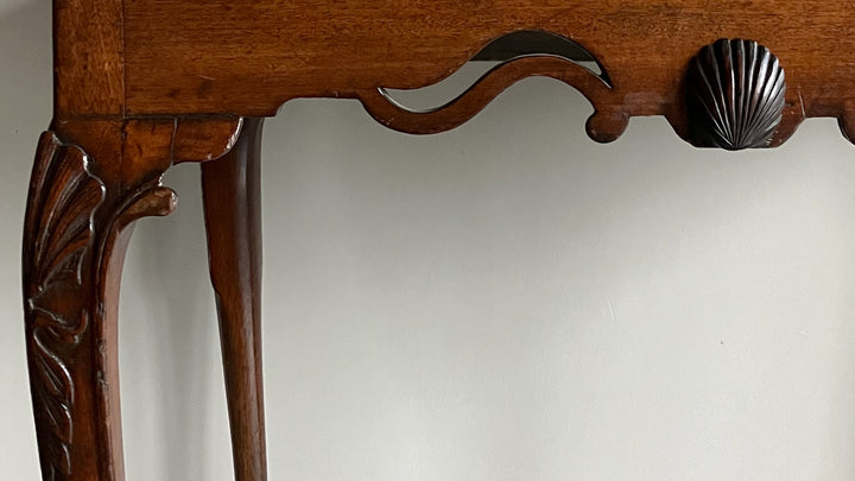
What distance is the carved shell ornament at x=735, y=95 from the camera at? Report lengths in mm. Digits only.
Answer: 1372
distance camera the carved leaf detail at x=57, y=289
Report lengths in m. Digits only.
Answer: 1.398
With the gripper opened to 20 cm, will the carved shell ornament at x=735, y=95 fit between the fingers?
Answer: Yep
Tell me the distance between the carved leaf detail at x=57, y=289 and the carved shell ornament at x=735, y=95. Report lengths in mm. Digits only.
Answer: 597
